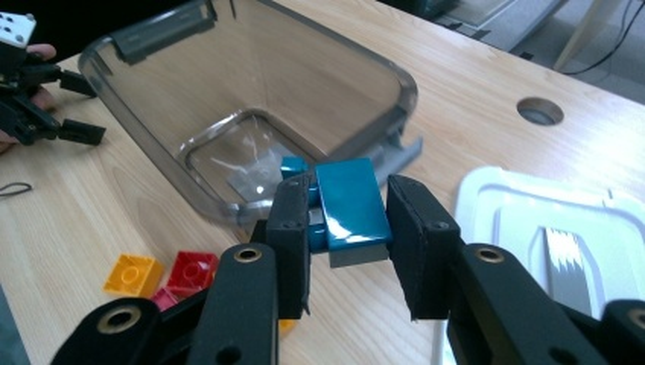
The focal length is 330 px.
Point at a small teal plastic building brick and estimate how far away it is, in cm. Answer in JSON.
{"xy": [356, 224], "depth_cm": 9.6}
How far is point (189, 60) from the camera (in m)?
0.326
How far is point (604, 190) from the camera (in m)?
0.302
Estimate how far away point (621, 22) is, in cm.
154.8
